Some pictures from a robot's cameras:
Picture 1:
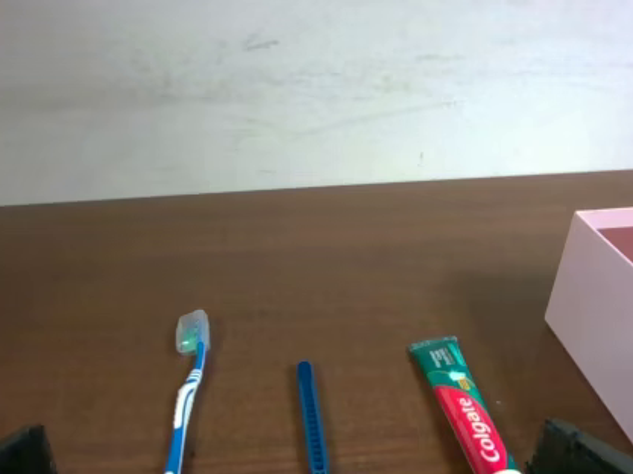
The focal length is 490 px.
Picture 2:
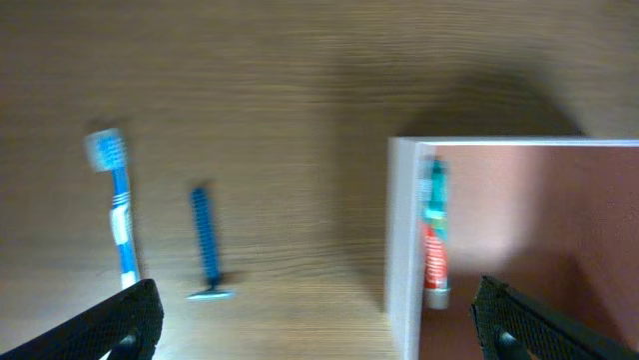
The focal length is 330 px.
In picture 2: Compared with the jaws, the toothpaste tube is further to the right in the image.
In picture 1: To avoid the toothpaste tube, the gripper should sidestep left.
